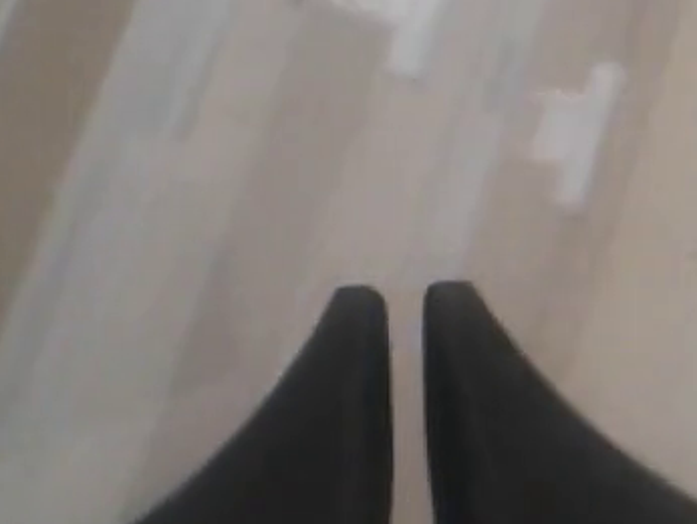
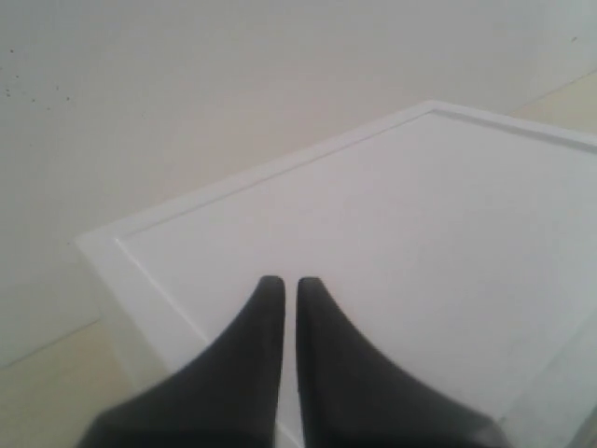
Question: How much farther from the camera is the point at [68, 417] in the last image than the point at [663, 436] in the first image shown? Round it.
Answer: 9 in

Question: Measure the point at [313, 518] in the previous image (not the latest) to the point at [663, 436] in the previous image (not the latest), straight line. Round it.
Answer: 6 in

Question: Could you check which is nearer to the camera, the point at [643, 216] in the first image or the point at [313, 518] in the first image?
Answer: the point at [313, 518] in the first image

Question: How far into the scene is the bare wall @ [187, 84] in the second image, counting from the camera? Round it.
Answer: 19 in

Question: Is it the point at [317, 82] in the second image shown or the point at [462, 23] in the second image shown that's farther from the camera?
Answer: the point at [462, 23] in the second image shown

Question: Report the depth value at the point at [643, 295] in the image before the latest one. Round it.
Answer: 8 in

